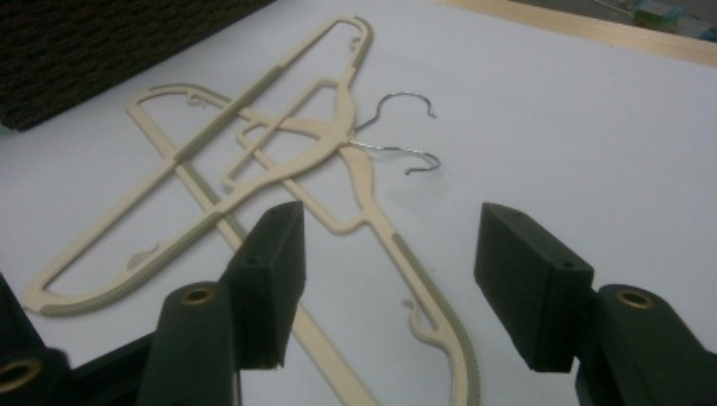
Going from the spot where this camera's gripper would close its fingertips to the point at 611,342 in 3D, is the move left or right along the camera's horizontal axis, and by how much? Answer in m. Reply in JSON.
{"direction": "right", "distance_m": 0.032}

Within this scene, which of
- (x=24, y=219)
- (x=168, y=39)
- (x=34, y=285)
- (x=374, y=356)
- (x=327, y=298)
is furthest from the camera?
(x=168, y=39)

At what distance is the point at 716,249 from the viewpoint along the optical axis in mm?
216

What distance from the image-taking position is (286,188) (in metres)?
0.28

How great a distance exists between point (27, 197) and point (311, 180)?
9.28 inches

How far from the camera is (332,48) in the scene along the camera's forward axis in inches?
16.09

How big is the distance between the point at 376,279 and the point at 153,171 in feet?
0.68

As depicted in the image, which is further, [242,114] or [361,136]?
[242,114]

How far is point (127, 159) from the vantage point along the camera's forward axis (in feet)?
1.04

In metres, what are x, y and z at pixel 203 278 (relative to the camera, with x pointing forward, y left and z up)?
(0.236, 0.099, -0.048)

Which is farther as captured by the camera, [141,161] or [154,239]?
[141,161]

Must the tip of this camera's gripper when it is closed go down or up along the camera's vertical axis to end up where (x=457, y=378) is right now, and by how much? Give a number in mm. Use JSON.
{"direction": "down", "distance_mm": 81}

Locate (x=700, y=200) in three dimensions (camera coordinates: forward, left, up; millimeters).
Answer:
(239, -224, 2)

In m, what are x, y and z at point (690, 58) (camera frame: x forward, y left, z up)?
(0.366, -0.332, 0.145)

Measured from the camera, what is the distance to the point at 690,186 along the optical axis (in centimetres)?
24.6

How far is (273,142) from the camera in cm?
31.4

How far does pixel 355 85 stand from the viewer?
35.9 cm

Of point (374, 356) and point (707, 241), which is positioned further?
point (707, 241)

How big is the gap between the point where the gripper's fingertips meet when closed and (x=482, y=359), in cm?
12.1

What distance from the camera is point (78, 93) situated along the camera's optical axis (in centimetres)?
37.3

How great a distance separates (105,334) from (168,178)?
0.13 metres

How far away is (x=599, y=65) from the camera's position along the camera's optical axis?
0.34 meters

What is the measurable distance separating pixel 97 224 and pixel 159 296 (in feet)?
0.30

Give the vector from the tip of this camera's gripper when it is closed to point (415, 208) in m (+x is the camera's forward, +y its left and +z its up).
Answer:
(0.144, -0.031, 0.002)

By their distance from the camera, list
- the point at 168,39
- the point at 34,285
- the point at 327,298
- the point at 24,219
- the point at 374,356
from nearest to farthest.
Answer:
the point at 374,356 < the point at 327,298 < the point at 34,285 < the point at 24,219 < the point at 168,39

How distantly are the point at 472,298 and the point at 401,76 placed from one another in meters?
0.23

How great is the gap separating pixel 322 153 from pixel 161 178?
13.2cm
